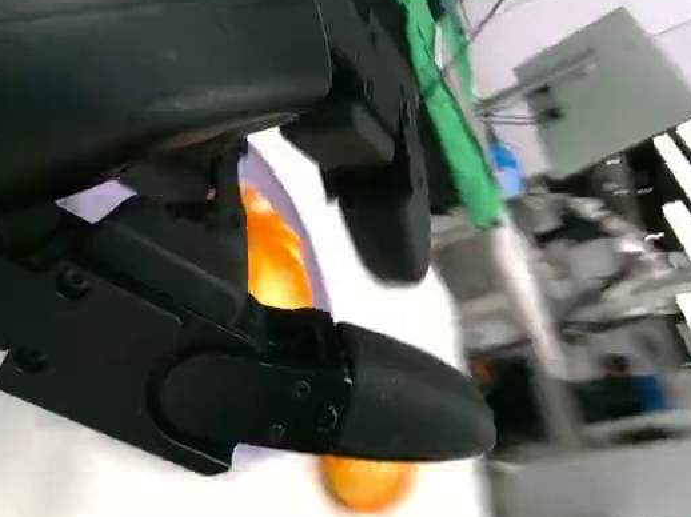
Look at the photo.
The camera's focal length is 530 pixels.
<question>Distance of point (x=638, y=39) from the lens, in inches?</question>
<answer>50.6</answer>
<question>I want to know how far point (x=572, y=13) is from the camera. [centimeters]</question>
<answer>176.5</answer>
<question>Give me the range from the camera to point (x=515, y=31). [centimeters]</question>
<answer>180.9</answer>
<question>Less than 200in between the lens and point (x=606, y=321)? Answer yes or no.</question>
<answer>Yes</answer>
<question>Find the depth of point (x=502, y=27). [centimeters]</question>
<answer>180.3</answer>
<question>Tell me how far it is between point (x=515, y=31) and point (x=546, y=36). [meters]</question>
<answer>0.112</answer>
